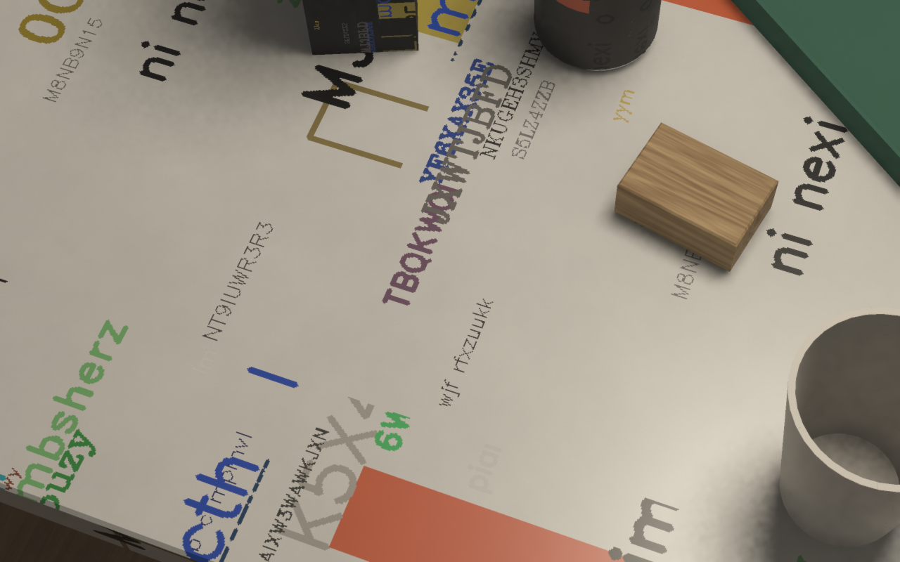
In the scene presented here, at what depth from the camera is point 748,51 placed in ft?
2.739

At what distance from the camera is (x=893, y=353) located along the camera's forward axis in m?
0.667

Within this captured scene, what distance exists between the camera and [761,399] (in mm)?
740

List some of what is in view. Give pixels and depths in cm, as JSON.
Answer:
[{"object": "block", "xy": [695, 196], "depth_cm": 76.3}]

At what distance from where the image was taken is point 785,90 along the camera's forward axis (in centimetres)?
82.2

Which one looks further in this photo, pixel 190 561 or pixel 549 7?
pixel 549 7

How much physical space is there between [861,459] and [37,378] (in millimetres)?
390

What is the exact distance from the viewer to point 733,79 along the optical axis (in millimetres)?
827

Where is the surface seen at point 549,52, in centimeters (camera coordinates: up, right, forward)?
(12.1, 5.3, 83.3)

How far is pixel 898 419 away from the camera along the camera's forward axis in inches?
27.45

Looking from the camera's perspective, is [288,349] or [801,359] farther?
[288,349]

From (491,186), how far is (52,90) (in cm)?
24.2

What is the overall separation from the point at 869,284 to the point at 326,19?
0.305 metres

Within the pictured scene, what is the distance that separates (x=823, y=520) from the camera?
2.222ft

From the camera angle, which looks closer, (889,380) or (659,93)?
(889,380)

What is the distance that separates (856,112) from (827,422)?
17.2 centimetres

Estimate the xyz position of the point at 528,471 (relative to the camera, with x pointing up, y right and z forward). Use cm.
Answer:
(-8.8, 3.6, 72.7)

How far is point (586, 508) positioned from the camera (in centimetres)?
71.7
